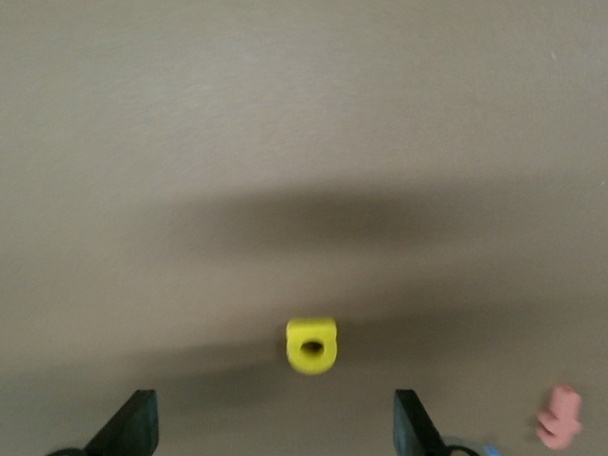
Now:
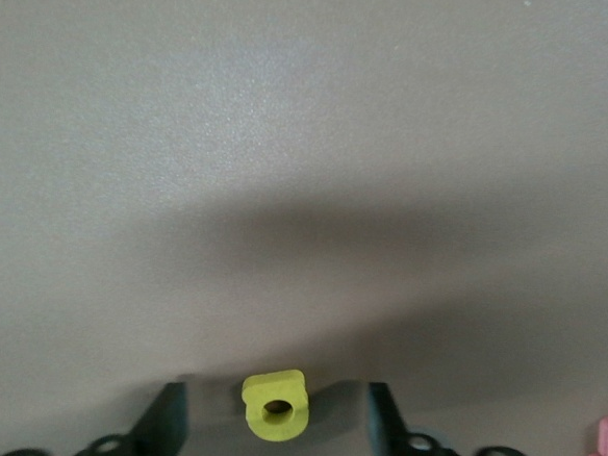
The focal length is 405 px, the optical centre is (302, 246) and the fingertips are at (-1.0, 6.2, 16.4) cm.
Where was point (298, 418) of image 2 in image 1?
[328, 355]
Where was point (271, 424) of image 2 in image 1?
[306, 359]
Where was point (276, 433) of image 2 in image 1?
[310, 367]
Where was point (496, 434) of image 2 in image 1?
[473, 390]
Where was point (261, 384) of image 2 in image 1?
[302, 327]
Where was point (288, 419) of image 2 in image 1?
[321, 355]
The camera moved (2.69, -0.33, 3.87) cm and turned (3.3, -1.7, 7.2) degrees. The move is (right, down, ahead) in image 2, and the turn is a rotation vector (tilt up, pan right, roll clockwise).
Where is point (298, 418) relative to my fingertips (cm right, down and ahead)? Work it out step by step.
Same point in image 1: (328, 355)
Lens distortion: small
Corrected for the turn = (328, 355) rotated by (-3.3, 1.7, -7.2) degrees = (356, 376)
Disparity in x = 356 − 298 = 58 px
Pixels from centre = 356 − 302 = 54 px
Depth = (focal length × move right − pixels from centre × move ahead) / disparity = (405 × 2.69 − 54 × 3.87) / 58 = (1089.45 − 208.98) / 58 = 880.47 / 58 = 15.2 cm
Right of the camera = (x − centre x) × depth / focal length = (298 − 302) × 15.2 / 405 = -0.2 cm
Down from the camera = (y − centre y) × depth / focal length = (418 − 246) × 15.2 / 405 = 6.5 cm
From the fingertips = (right, down, depth) − fingertips = (-0.2, 6.5, 15.2) − (-1.0, 6.2, 16.4) = (0.8, 0.3, -1.2) cm
If I closed now, would that point be between the fingertips? yes
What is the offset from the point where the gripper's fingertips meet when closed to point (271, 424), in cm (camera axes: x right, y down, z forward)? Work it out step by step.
Same point in image 1: (306, 359)
Lens distortion: small
Corrected for the turn = (306, 359) rotated by (-3.3, 1.7, -7.2) degrees = (334, 382)
Disparity in x = 334 − 271 = 63 px
Pixels from centre = 334 − 302 = 32 px
Depth = (focal length × move right − pixels from centre × move ahead) / disparity = (405 × 2.69 − 32 × 3.87) / 63 = (1089.45 − 123.84) / 63 = 965.61 / 63 = 15.3 cm
Right of the camera = (x − centre x) × depth / focal length = (271 − 302) × 15.3 / 405 = -1.2 cm
Down from the camera = (y − centre y) × depth / focal length = (424 − 246) × 15.3 / 405 = 6.7 cm
From the fingertips = (right, down, depth) − fingertips = (-1.2, 6.7, 15.3) − (-1.0, 6.2, 16.4) = (-0.2, 0.5, -1.1) cm
If I closed now, would that point be between the fingertips? yes
